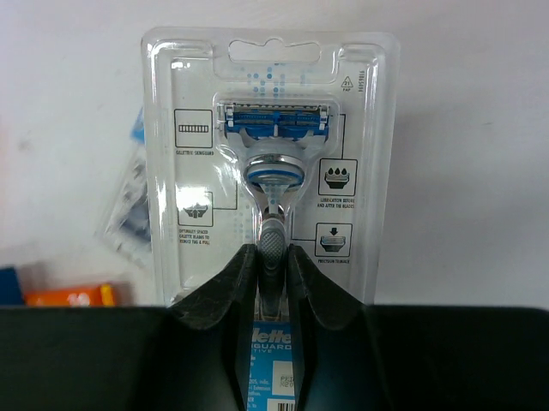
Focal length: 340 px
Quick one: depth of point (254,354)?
approx. 143 mm

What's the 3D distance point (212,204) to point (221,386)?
approx. 92 mm

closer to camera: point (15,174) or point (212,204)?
point (212,204)

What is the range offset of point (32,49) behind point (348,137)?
approx. 225 mm

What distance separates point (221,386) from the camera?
approx. 62 mm

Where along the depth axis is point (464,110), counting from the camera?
approx. 249 mm

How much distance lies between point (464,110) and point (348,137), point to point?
approx. 167 mm

